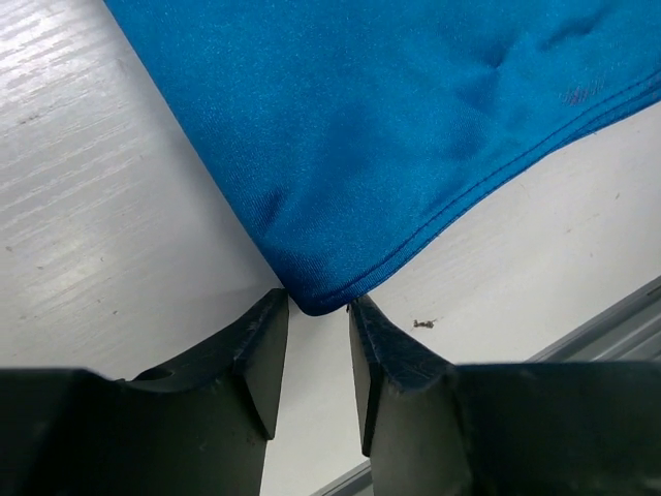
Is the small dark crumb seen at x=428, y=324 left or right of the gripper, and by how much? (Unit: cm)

5.0 right

